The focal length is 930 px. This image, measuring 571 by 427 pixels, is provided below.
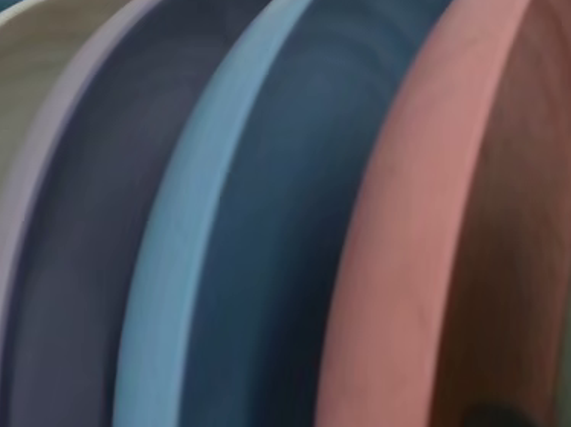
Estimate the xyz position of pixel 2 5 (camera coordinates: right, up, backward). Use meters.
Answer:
(-0.074, 0.054, -0.243)

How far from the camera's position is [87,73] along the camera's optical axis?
17.9 cm

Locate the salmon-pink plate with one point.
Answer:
(449, 263)

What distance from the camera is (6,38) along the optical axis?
0.698ft

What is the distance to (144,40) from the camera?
194mm

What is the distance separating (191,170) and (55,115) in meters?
0.037

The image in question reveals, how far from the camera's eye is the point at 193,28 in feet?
0.677

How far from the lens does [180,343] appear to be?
14.2 centimetres

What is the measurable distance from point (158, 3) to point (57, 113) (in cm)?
3.7

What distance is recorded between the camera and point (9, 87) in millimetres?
217

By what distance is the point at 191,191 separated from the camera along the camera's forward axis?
0.150m

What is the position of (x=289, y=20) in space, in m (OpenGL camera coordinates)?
(0.001, 0.033, -0.164)

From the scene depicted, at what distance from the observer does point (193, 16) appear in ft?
0.674
